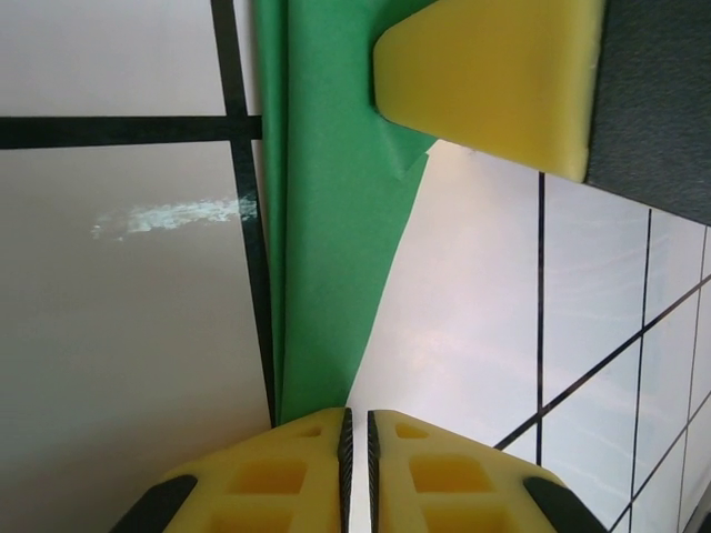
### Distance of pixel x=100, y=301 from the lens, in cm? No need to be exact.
6 cm.

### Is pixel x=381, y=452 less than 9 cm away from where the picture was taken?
Yes.

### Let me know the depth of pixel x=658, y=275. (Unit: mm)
222 mm.

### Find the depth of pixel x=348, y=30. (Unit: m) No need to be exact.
0.08 m.

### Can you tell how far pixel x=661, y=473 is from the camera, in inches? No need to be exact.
11 in.

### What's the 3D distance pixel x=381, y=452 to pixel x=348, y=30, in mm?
73 mm.

